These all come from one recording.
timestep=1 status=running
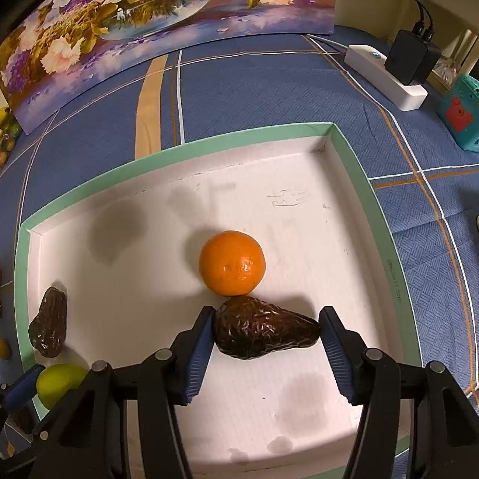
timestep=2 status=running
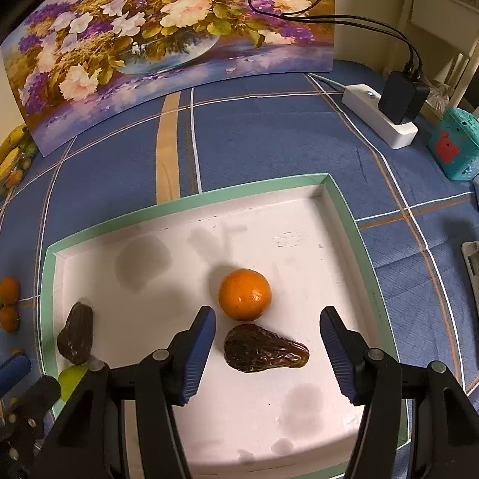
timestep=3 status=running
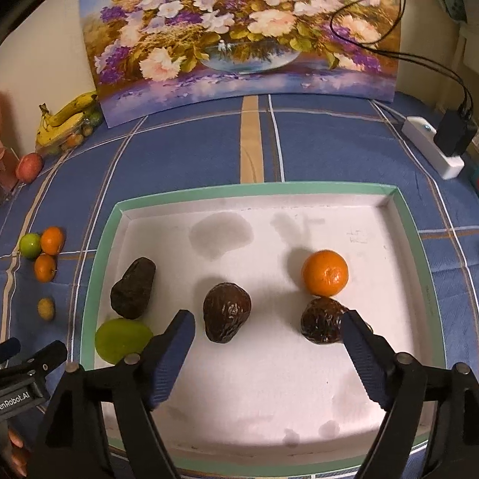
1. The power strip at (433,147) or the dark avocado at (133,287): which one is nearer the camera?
The dark avocado.
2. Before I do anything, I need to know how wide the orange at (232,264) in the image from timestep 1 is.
~0.035 m.
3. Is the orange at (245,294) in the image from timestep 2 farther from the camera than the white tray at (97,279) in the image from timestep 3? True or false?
False.
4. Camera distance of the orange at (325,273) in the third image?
~0.155 m.
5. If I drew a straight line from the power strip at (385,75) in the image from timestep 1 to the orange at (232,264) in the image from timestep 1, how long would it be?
~0.269 m.
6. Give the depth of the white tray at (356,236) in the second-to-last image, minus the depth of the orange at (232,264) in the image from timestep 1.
0.049 m.
